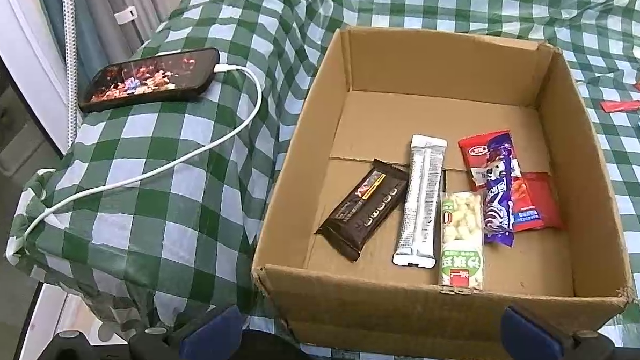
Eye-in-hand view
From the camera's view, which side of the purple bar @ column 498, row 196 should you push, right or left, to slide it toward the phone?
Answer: right
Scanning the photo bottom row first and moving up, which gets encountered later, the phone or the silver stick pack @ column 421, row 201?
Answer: the phone
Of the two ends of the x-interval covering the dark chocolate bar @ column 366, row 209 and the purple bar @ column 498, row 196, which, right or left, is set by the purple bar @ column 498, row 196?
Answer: right
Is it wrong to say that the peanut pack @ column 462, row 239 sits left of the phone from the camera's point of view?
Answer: yes
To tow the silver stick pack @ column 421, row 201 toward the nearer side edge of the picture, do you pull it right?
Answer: yes
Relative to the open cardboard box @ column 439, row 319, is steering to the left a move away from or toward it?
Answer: away from
